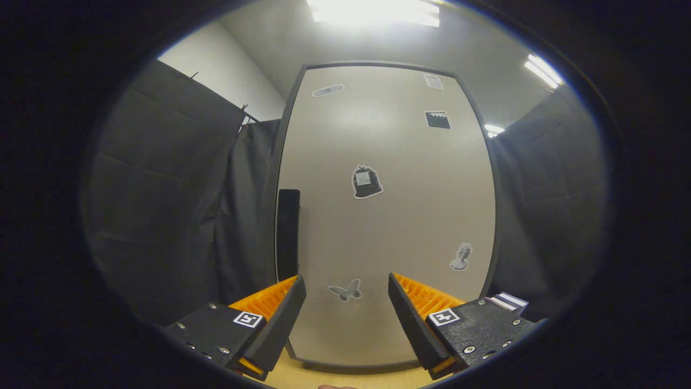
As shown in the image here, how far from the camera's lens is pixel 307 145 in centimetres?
25.3

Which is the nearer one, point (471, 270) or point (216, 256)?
point (471, 270)

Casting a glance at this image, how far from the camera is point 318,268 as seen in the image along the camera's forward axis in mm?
229

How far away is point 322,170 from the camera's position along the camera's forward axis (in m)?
0.245

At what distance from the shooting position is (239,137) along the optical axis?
3.327 ft

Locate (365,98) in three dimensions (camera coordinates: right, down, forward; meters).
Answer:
(0.026, -0.205, 0.257)

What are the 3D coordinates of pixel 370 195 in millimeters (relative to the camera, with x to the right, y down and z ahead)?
(27, -10, 236)

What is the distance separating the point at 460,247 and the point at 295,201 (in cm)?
24.3

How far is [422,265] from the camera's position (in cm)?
21.7

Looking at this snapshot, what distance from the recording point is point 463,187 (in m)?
0.222

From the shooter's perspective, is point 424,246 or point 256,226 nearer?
point 424,246

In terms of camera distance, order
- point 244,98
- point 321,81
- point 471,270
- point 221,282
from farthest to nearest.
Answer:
point 244,98 > point 221,282 > point 321,81 > point 471,270

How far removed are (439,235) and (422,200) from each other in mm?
60

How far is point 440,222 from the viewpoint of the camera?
0.725 ft

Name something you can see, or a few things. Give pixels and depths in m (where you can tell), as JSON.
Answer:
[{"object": "dark upright handle", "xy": [289, 233]}, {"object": "butterfly", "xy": [345, 291], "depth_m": 0.222}, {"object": "pale door", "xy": [399, 216], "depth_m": 0.229}]

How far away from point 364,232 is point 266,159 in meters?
1.005

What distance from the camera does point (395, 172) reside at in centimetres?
23.6

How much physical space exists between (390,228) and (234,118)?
136.6 cm
